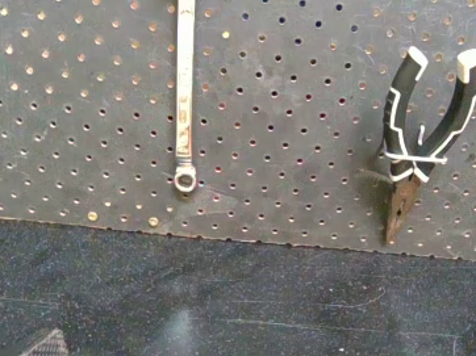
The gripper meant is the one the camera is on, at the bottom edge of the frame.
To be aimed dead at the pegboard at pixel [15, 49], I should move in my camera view up.
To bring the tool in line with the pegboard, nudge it left.
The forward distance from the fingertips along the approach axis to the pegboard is 24 cm.
